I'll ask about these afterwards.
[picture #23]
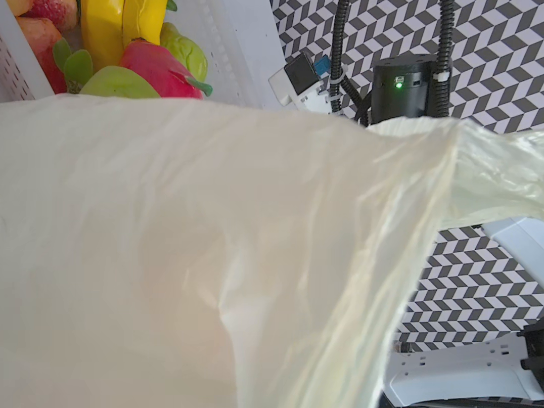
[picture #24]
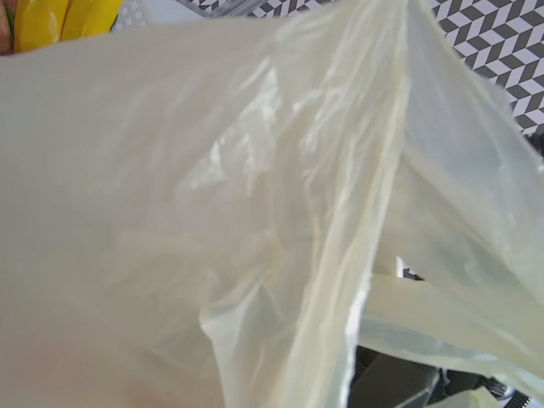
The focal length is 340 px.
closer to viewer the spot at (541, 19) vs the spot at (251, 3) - the spot at (541, 19)
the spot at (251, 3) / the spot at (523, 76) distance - 0.530 metres
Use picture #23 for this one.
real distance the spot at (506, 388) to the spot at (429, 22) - 0.587 metres
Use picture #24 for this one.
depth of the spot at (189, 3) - 0.736 metres
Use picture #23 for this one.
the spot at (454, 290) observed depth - 0.749 metres
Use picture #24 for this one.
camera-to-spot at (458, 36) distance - 0.670 metres
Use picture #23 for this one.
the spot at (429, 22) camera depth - 0.687 metres
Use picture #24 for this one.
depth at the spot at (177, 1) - 0.718 metres
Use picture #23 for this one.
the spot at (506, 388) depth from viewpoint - 0.391 metres
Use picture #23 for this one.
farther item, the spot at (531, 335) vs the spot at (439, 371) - the spot at (439, 371)
